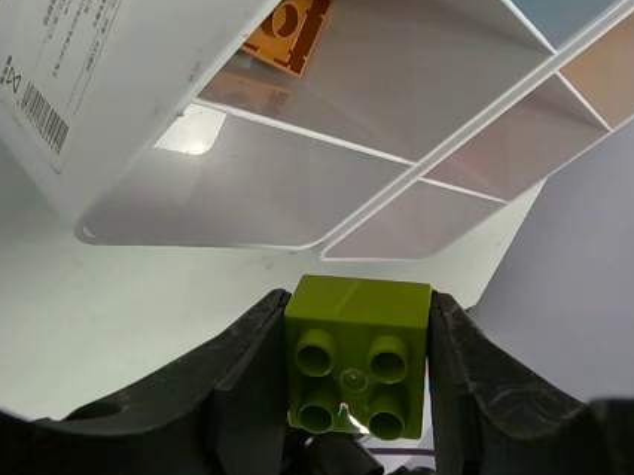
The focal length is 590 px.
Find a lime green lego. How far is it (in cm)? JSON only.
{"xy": [354, 329], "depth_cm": 12.5}
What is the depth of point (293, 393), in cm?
13.1
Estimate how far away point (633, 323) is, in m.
0.61
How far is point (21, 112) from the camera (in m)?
0.15
